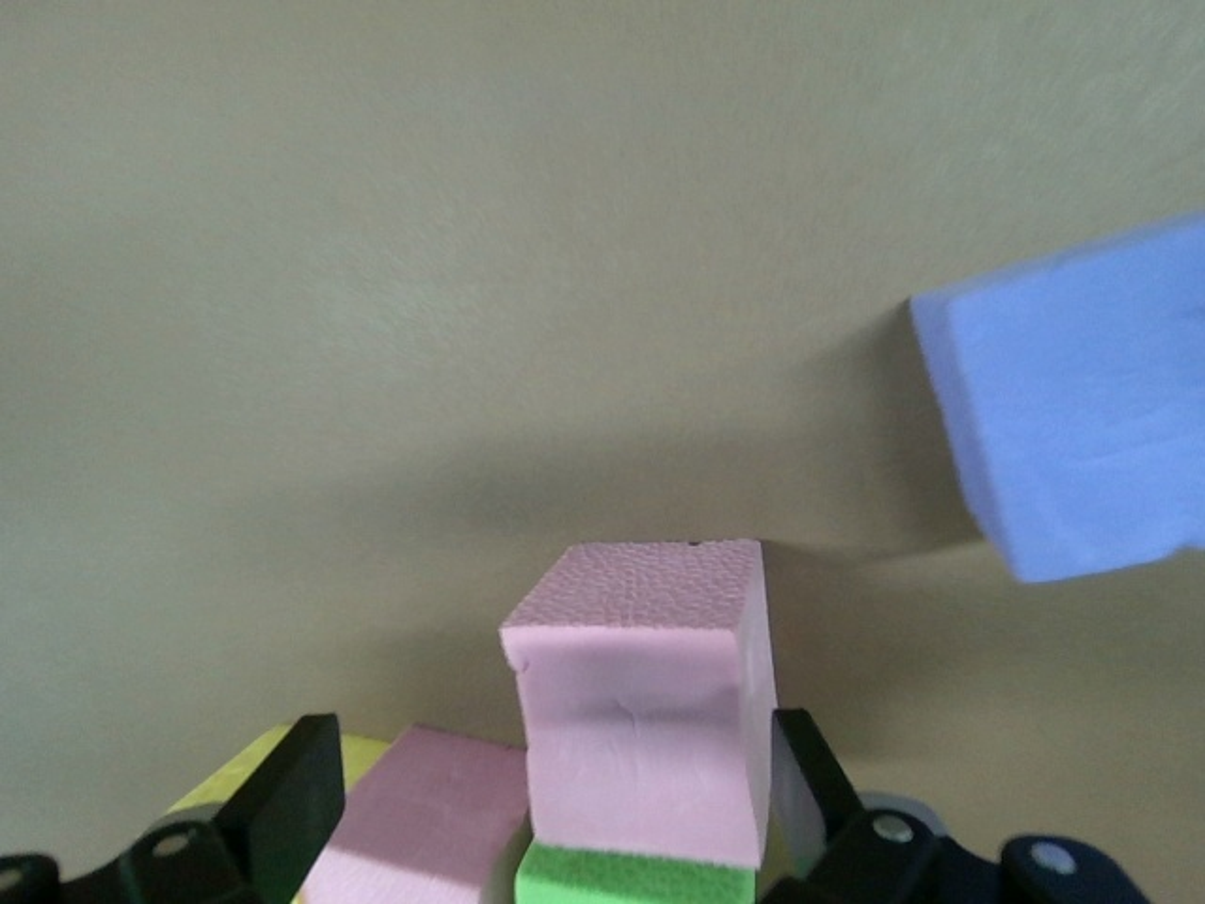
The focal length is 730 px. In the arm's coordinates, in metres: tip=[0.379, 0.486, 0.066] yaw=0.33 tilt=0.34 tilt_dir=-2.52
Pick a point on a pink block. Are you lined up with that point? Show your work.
Pink block: pixel (637, 645)
Spot straight below the gripper: (569, 704)
Error right in the image ≈ 0.016 m
Error up in the image ≈ 0.017 m
Image right, in the arm's axes = (cos(yaw), sin(yaw)) = (cos(0.33), sin(0.33)) = (0.946, 0.324)
Image up, in the arm's axes = (-sin(yaw), cos(yaw)) = (-0.324, 0.946)
Move = error right × image right + error up × image up = 0.016 × (0.946, 0.324) + 0.017 × (-0.324, 0.946) = (0.010, 0.021) m
Target = tip + move = (0.379, 0.486) + (0.010, 0.021) = (0.389, 0.507) m
Distance to move = √(0.010² + 0.021²) = 0.023 m
Lined up (within 0.02 m)? 0.023 ≥ 0.02, so no
